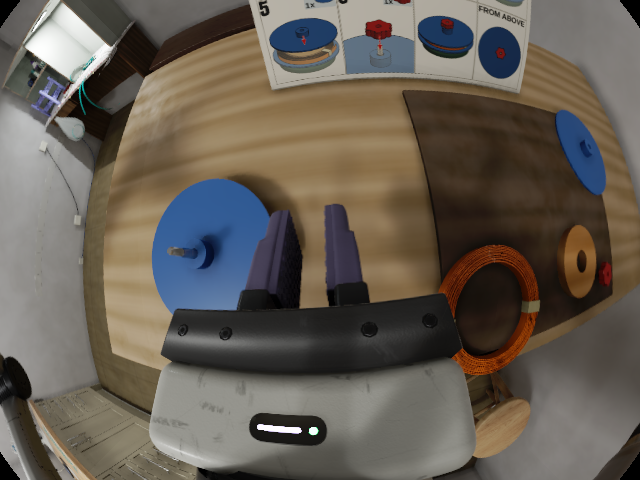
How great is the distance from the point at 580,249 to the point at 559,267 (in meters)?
0.056

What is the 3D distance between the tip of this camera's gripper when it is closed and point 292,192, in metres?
0.145

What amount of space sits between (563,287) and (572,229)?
0.272 ft

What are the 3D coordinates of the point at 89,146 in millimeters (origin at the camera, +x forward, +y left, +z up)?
(1359, 2331, 946)

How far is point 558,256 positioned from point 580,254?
6.5 centimetres

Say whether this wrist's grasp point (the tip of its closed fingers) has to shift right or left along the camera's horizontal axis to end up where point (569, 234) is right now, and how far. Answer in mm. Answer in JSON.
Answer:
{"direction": "right", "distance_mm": 350}

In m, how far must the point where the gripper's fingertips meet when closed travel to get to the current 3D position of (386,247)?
0.135

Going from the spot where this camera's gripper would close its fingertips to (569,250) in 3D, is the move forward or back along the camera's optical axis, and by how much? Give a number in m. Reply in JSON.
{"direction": "forward", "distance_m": 0.052}

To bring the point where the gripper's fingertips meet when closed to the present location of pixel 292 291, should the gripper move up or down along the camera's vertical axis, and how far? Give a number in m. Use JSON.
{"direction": "down", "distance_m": 0.028}

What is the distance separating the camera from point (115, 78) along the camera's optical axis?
1113mm

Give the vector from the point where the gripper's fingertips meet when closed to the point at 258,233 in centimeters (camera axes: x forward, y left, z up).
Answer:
(9.5, 5.7, 0.3)

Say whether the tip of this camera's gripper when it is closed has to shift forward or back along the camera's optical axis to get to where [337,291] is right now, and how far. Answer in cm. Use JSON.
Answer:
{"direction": "back", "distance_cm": 5.5}

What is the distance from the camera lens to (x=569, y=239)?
7.27 inches

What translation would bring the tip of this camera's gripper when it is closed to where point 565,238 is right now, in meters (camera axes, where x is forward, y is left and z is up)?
(0.058, -0.343, -0.002)

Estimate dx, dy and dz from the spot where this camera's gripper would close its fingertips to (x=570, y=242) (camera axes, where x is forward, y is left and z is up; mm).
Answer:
(53, -351, -7)

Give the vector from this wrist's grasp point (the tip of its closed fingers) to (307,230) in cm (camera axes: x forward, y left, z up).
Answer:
(12.4, 1.0, 0.7)

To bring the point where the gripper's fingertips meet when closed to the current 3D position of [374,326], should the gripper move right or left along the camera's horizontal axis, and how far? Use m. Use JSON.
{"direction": "right", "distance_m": 0.019}

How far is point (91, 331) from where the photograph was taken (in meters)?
1.246

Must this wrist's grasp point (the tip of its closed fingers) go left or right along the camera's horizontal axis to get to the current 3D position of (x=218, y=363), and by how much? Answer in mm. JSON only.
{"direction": "left", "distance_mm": 25}

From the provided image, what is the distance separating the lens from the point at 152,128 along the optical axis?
31.9 cm
